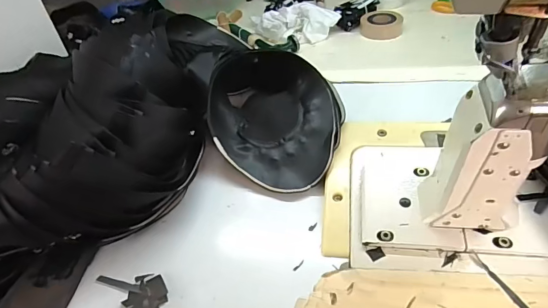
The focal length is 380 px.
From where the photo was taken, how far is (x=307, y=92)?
554 millimetres

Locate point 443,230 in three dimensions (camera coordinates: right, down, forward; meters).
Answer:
(0.175, 0.079, 0.391)

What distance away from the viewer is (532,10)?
217 mm

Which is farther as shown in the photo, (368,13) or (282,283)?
(368,13)

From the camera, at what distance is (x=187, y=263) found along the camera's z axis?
42.1 cm

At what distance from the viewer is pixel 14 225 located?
39.1 centimetres

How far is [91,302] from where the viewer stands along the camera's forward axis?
395 mm

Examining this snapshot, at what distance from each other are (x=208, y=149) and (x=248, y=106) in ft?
0.318

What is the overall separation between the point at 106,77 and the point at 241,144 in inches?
7.49

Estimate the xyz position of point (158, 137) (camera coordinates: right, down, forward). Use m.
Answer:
(-0.143, -0.020, 0.471)

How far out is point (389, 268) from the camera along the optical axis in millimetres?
384

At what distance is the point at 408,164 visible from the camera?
45.5 centimetres

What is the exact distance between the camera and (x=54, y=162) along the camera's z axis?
39.9 centimetres

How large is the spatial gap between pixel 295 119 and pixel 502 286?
0.989 ft

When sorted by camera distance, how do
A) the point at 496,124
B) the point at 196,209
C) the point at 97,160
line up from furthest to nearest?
the point at 196,209 > the point at 97,160 > the point at 496,124

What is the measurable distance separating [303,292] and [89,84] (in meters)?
0.354

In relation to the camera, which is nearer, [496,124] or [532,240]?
[496,124]

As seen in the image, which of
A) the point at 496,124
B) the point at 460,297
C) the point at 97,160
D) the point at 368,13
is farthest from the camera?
the point at 368,13

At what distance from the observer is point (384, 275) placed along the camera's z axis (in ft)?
1.242

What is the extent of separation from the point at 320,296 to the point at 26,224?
30.8 cm

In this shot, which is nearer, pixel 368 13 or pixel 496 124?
pixel 496 124

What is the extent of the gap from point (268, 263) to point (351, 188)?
13.2 centimetres

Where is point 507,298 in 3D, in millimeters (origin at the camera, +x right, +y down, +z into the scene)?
(216, 134, 352)
